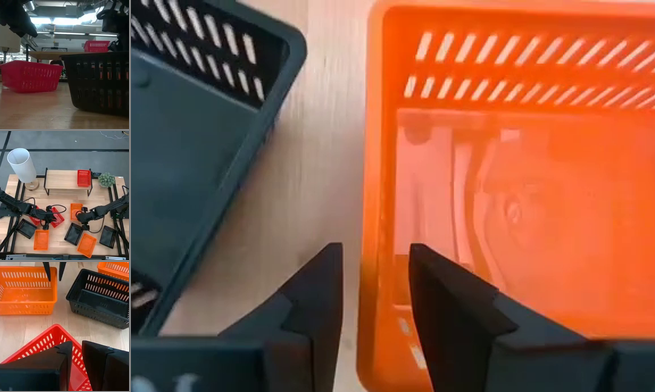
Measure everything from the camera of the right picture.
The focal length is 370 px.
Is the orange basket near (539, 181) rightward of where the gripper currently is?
yes
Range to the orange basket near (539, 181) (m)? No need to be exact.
~0.16 m
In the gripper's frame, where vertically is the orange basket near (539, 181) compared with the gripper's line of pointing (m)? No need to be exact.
0.01 m up
